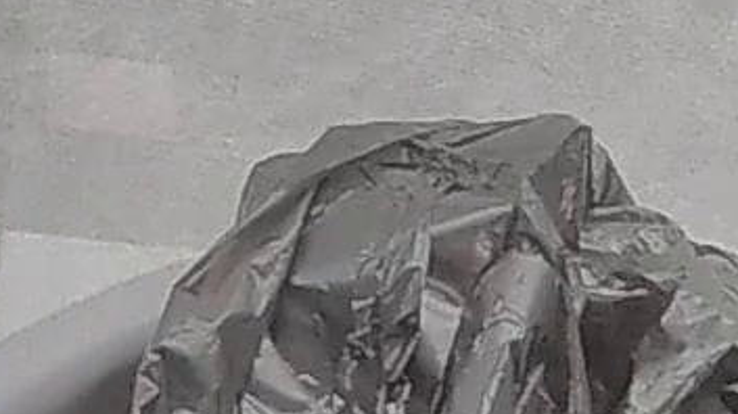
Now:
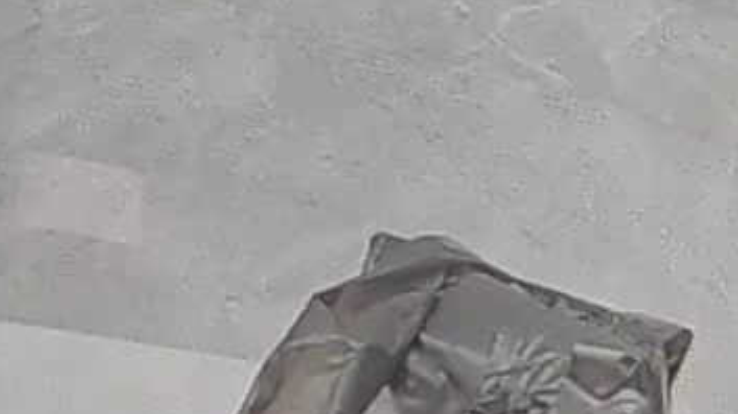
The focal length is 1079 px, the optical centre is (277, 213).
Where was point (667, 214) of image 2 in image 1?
[694, 50]
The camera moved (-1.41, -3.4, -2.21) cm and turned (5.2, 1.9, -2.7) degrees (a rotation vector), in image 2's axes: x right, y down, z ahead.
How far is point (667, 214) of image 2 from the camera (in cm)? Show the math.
Same point in image 1: (694, 50)
Lens distortion: too large to triangulate
Estimated depth ≈ 74.5 cm
